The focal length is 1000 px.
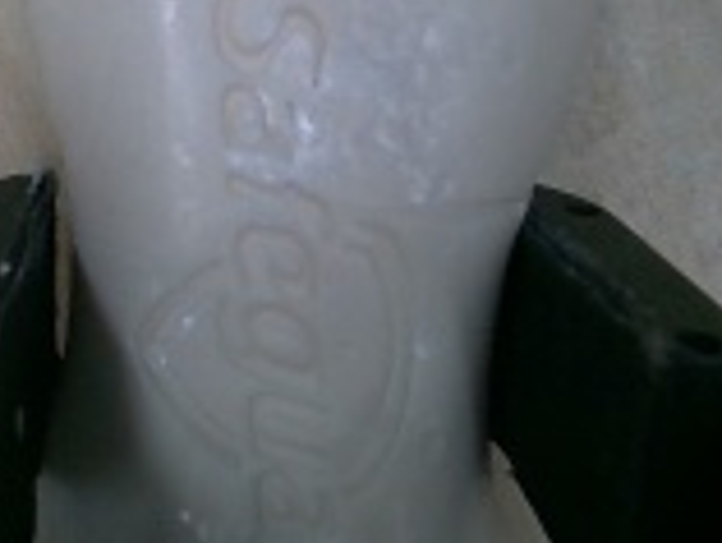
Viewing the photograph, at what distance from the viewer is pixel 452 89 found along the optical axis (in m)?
0.074

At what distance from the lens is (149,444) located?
0.074 metres

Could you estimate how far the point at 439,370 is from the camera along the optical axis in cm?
7.7

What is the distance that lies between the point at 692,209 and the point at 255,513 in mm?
69

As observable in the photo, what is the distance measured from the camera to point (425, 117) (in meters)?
0.074

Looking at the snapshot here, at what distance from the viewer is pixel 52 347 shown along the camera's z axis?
84 mm

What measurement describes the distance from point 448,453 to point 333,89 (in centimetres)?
2.9

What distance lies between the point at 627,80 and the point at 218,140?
6.1 centimetres

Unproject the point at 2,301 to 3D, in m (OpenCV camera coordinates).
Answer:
(-0.026, 0.002, 0.071)

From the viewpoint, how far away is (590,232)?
8.6cm

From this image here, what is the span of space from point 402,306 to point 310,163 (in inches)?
0.49

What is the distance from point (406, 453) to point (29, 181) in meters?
0.047

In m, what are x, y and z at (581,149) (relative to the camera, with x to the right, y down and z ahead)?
(0.024, -0.014, 0.117)

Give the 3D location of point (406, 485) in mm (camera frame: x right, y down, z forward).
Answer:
(3, 15, 76)

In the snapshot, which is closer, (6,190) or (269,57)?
(269,57)

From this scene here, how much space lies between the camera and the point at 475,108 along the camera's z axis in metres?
0.075

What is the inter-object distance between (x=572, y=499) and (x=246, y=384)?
27 millimetres

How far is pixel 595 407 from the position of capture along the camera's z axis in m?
0.078

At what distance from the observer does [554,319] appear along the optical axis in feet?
0.273
